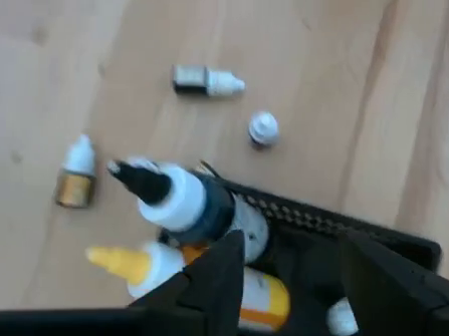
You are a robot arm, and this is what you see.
To put the yellow bottle at 147,266 at the image centre by sliding the object itself, should it move right or left?

Right.

In a horizontally flipped print of this photo, which half, left or right, should you tell a friend to check for the yellow bottle at 147,266?

Right.

